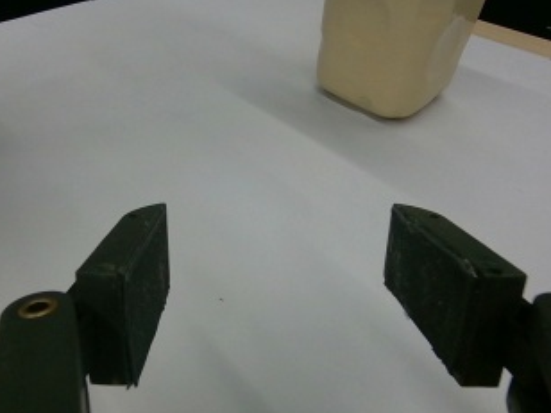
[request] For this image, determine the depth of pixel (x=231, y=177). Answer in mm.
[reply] 232 mm
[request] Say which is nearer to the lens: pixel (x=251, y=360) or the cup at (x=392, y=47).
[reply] Pixel (x=251, y=360)
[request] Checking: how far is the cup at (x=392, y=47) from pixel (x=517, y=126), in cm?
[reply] 11.4 cm
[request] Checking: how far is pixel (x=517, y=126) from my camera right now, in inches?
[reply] 11.1 in
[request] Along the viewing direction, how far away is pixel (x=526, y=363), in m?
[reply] 0.067 m
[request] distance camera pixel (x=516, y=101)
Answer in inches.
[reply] 12.0 in
